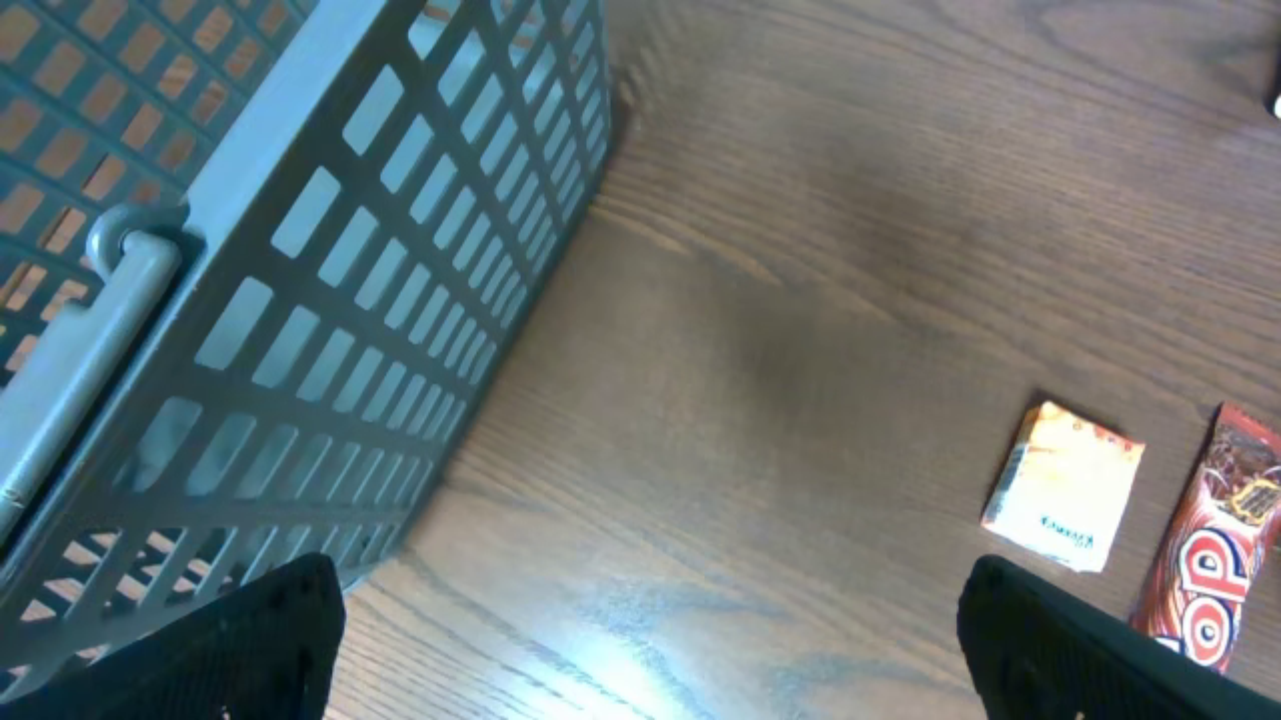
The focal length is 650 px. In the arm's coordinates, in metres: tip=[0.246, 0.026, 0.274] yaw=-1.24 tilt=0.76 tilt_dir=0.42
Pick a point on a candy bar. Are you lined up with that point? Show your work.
Candy bar: pixel (1221, 533)
Spot straight below the gripper: (683, 569)
Error right in the image ≈ 0.273 m
Error up in the image ≈ 0.018 m
Image right, in the arm's axes = (cos(yaw), sin(yaw)) = (cos(-1.24), sin(-1.24)) = (0.325, -0.946)
Image up, in the arm's axes = (-sin(yaw), cos(yaw)) = (0.946, 0.325)
Move = error right · image right + error up · image up = 0.273 · (0.325, -0.946) + 0.018 · (0.946, 0.325) = (0.106, -0.252) m
New position = tip + move = (0.246, 0.026) + (0.106, -0.252) = (0.352, -0.226) m
Distance to move = √(0.106² + (-0.252)²) = 0.273 m
Lined up (within 0.02 m)? 0.273 ≥ 0.02, so no
